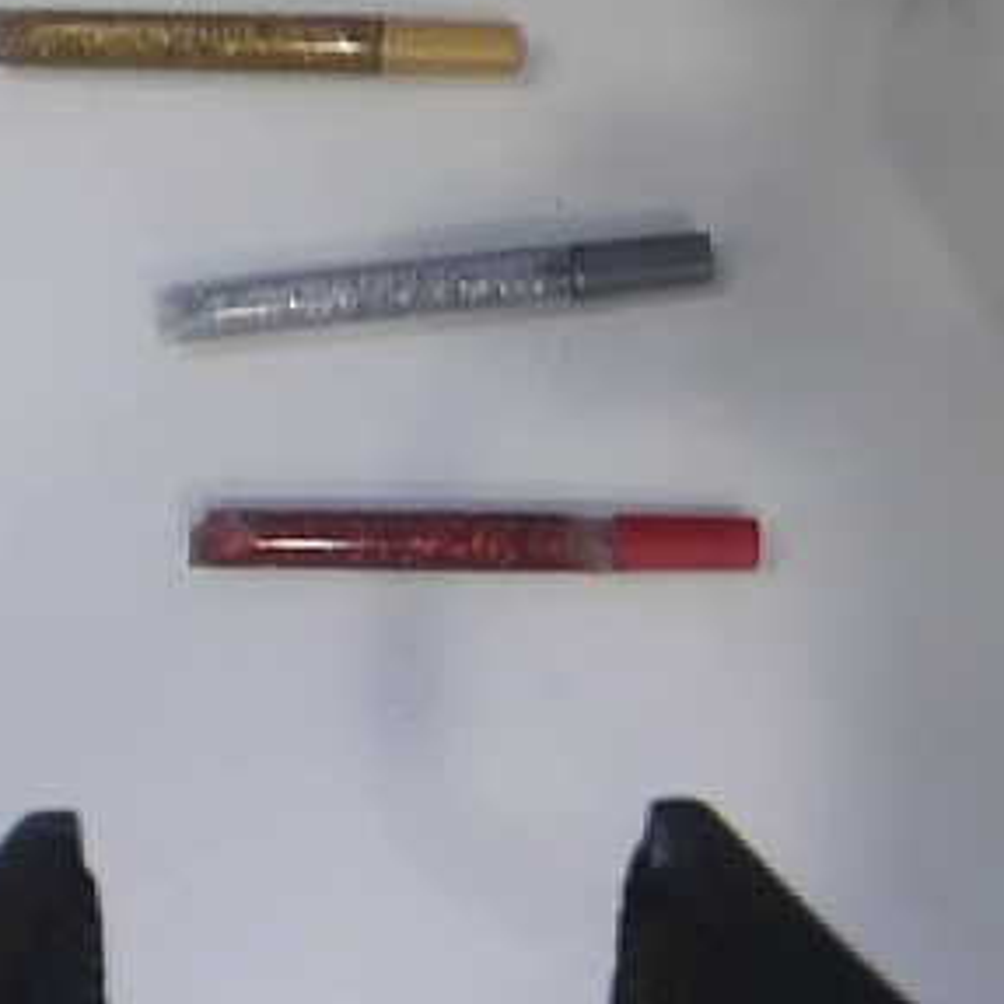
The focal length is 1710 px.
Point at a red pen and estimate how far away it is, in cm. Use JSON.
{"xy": [474, 543], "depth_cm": 39.2}
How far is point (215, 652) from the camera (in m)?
0.41
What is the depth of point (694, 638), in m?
0.39
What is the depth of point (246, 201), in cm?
41.9
